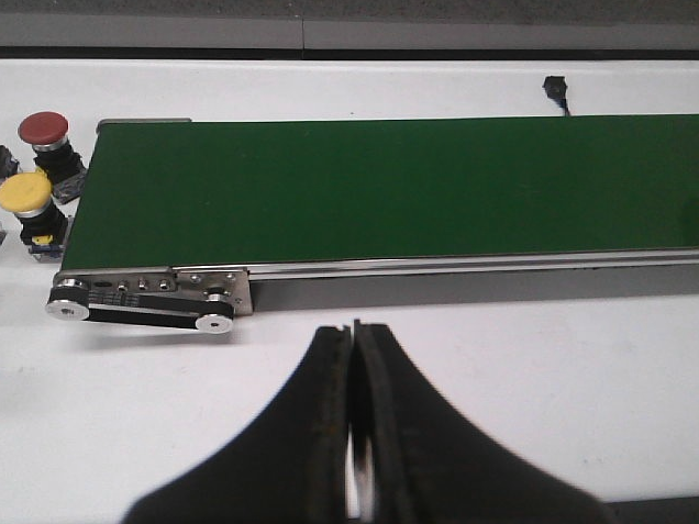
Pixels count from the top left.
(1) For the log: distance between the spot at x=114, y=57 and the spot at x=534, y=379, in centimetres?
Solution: 55.7 cm.
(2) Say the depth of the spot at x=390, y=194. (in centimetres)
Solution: 42.9 cm.
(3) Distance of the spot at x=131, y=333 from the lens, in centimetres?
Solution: 42.8 cm.
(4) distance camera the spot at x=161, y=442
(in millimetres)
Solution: 384 mm.
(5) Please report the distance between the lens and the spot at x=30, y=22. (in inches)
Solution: 22.8 in.
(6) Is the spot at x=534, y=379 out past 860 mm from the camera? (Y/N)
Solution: N.
